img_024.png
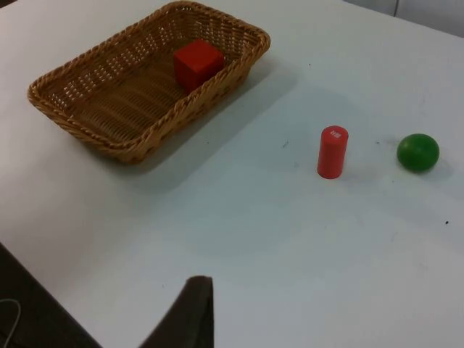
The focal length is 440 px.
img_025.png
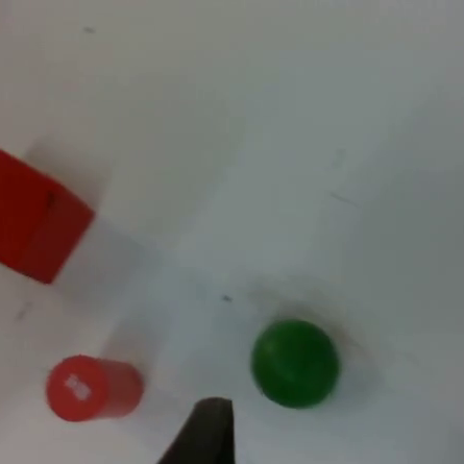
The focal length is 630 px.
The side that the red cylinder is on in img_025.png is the left.
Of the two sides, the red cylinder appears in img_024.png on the right.
